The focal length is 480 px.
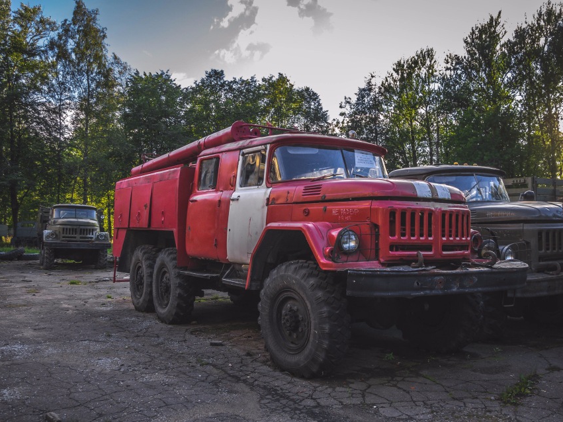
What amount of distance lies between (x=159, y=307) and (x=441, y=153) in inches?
1065

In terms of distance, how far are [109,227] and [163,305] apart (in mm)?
42760

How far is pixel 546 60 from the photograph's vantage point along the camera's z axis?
23.4 metres

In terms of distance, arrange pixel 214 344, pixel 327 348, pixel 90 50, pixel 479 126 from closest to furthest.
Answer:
pixel 327 348 < pixel 214 344 < pixel 479 126 < pixel 90 50

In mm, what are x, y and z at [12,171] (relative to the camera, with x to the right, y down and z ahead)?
(-15816, -2312, 27874)

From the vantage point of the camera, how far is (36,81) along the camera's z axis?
3039 centimetres

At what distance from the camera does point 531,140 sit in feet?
82.5

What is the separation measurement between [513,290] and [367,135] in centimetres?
2884

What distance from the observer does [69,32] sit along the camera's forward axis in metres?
29.4

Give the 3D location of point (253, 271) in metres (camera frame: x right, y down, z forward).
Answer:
(-0.31, 0.67, 5.30)

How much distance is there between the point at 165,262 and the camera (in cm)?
749

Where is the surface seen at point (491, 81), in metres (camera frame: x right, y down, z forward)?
(11.53, -7.12, 26.64)

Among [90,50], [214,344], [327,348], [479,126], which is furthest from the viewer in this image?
[90,50]

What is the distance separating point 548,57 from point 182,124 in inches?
835

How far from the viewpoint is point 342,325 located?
430cm

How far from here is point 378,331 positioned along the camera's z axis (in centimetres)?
697

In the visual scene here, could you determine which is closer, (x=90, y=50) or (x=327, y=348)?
(x=327, y=348)

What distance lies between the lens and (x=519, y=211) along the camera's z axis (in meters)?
6.46

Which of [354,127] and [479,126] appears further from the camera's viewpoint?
[354,127]

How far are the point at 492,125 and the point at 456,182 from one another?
19.4 meters

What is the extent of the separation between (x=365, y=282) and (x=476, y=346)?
2804 mm

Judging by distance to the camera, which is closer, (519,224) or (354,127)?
(519,224)

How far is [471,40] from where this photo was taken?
87.6 ft
